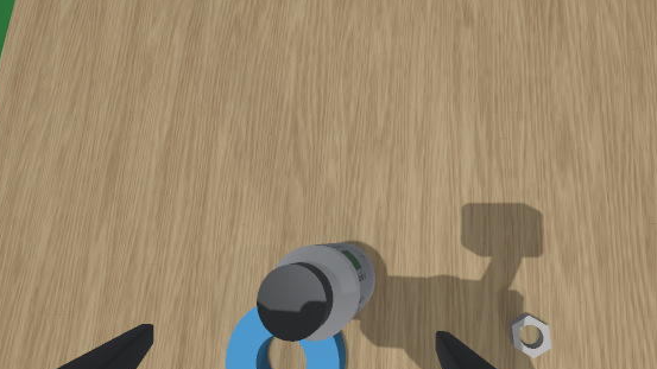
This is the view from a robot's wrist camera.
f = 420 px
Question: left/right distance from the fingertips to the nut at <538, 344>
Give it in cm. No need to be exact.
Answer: right 13 cm

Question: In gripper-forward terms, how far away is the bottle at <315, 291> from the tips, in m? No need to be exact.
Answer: about 0.05 m

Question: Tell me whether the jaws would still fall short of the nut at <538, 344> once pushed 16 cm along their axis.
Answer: no

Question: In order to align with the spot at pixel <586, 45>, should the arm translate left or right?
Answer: right

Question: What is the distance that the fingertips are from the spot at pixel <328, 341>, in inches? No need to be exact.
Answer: about 5 in

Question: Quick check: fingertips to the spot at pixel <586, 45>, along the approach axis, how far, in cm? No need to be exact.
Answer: about 15 cm

